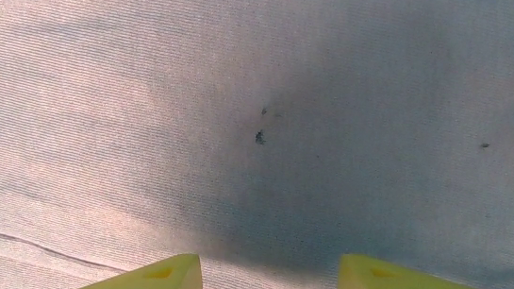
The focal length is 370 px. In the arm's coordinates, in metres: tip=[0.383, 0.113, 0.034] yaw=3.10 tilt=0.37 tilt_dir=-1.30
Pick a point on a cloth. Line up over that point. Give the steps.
Cloth: pixel (269, 121)
Spot straight below the gripper: (277, 239)
Error right in the picture: about -0.001 m
Error up in the picture: about 0.036 m
Picture right, in the arm's axes = (cos(yaw), sin(yaw)) = (cos(3.10), sin(3.10)) = (-0.999, 0.042)
Picture up, in the arm's axes = (-sin(yaw), cos(yaw)) = (-0.042, -0.999)
Move = error right * picture right + error up * picture up = -0.001 * (-0.999, 0.042) + 0.036 * (-0.042, -0.999) = (-0.001, -0.036) m
Goal = tip + move = (0.383, 0.113) + (-0.001, -0.036) = (0.382, 0.077) m
Distance to move = sqrt((-0.001)^2 + (-0.036)^2) = 0.036 m
Lined up before the move (within 0.02 m)? 0.036 >= 0.02, so no
